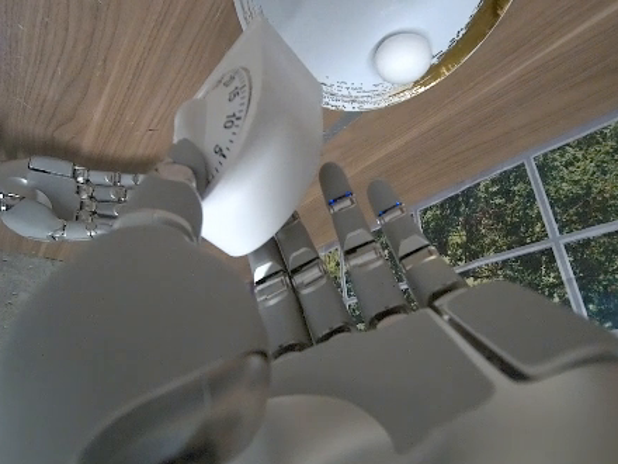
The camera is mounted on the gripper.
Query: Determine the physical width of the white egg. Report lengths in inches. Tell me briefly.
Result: 2.4 inches or so.
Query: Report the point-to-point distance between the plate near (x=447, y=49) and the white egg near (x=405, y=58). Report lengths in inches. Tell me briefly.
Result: Somewhere around 2.4 inches.
